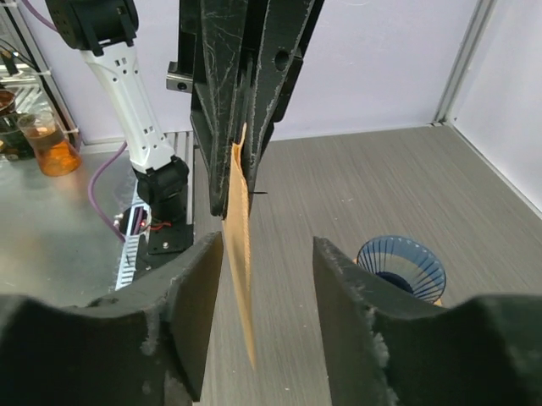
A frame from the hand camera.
How far is the point at <102, 150> from where the picture was taken (cm)? No need to be exact. Tell me briefly.
Depth: 84cm.
Which would the camera see as farther away: the point at <299, 326> or the point at <24, 128>? Tell me briefly.
The point at <24, 128>.
depth from camera for the point at <152, 331>
Answer in cm. No need to be exact. Answer in a sentence.
I'd estimate 6cm.
distance camera the point at <29, 123>
Answer in cm. No need to be exact. Answer in a sentence.
The point at <29, 123> sits about 74cm away.
I want to know how far the point at <277, 211> is from the camera. Answer in cm. No need to be exact. Tell me briefly.
Somewhere near 69cm.
depth of the point at <2, 227>
Answer in cm. No need to be exact. Answer in a sentence.
I'd estimate 66cm.
Say how far the point at <102, 150> is from the point at <24, 128>. Answer in cm. No need to be exact. Tell me briefly.
~16cm
